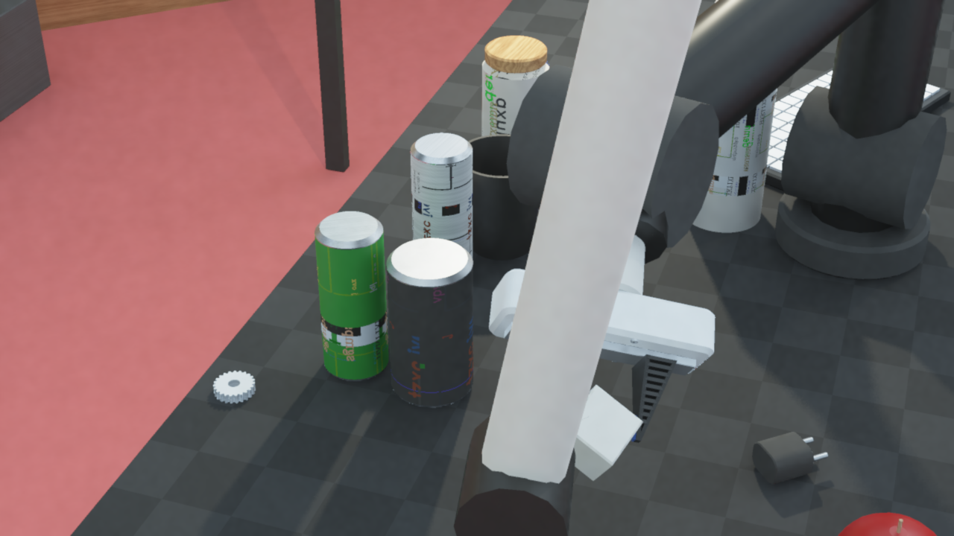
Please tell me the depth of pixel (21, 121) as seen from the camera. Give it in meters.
3.6
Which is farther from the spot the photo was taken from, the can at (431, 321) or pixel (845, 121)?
pixel (845, 121)
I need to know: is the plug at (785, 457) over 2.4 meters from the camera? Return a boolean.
false
